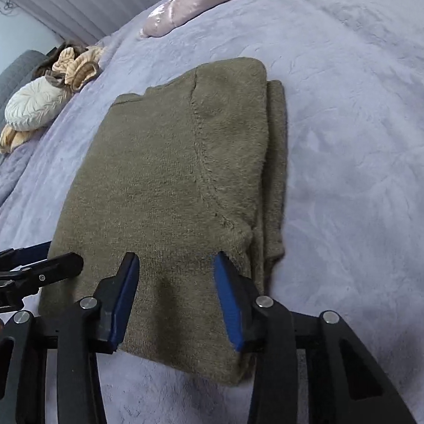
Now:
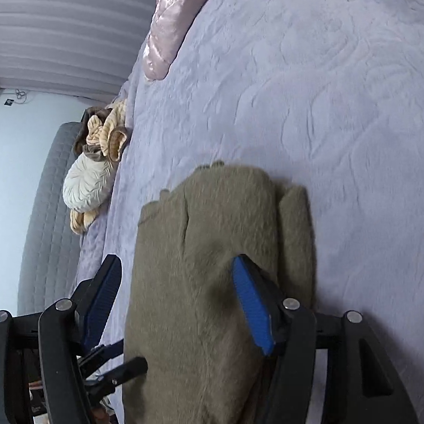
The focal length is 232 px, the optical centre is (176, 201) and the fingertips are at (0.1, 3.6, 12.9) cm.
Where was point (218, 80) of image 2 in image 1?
[231, 37]
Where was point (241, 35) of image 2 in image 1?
[262, 20]
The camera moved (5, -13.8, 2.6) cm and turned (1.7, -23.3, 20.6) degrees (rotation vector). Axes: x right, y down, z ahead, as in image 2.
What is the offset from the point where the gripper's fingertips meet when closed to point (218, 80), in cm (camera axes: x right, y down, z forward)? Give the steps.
Same point in image 1: (231, 37)
Lens distortion: too large to triangulate
Depth by eye ≈ 21.2 cm
Right of the camera ≈ 4.4 cm
Down from the camera ≈ -12.4 cm
Offset = (right, down, depth) - fingertips = (4.4, -12.4, 21.2) - (0.1, 3.6, 12.9) = (4.3, -16.0, 8.3) cm
Is that point where the fingertips would close? no
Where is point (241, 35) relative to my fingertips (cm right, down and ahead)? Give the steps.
Same point in image 1: (262, 20)
Lens distortion: too large to triangulate
Depth by eye ≈ 17.9 cm
Right of the camera ≈ 6.5 cm
Down from the camera ≈ -16.3 cm
Offset = (right, down, depth) - fingertips = (6.5, -16.3, 17.9) - (0.1, 3.6, 12.9) = (6.4, -19.9, 5.0) cm
Is that point where the fingertips would close? no
